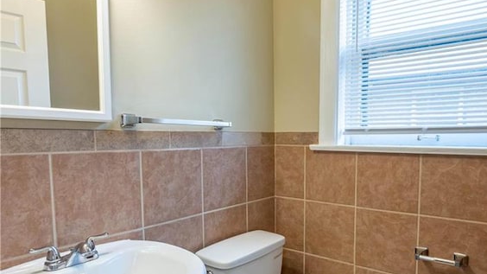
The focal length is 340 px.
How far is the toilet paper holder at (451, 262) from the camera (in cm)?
136.5
